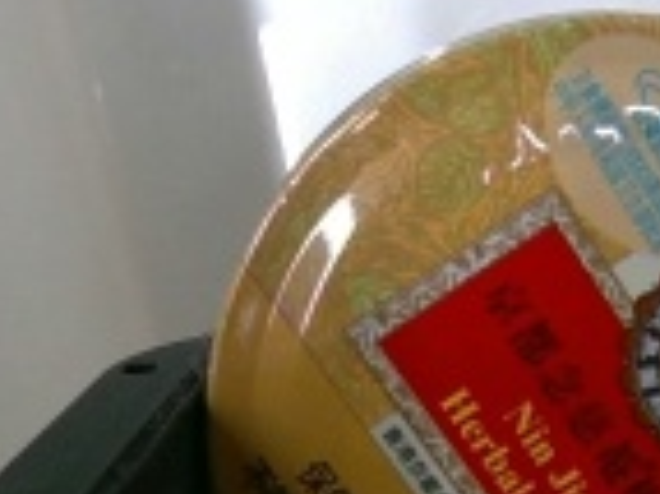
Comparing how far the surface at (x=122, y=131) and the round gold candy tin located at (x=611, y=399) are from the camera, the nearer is the round gold candy tin located at (x=611, y=399).
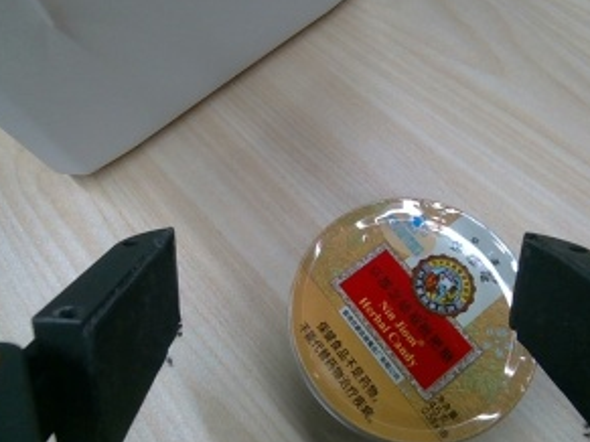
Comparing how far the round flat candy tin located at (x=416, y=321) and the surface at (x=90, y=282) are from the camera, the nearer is the surface at (x=90, y=282).
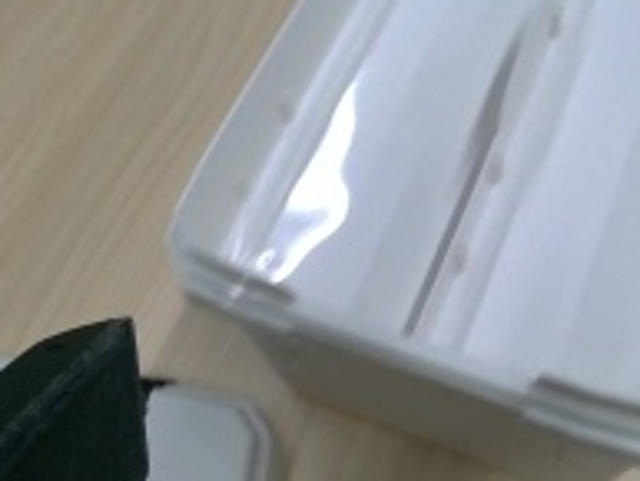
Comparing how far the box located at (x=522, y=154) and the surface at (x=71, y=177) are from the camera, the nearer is the box located at (x=522, y=154).
